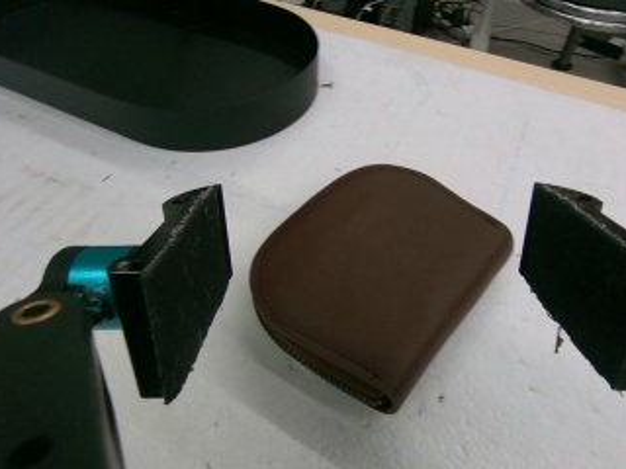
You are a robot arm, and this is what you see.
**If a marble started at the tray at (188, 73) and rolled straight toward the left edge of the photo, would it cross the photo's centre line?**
no

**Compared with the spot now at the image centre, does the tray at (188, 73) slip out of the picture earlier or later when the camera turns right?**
earlier

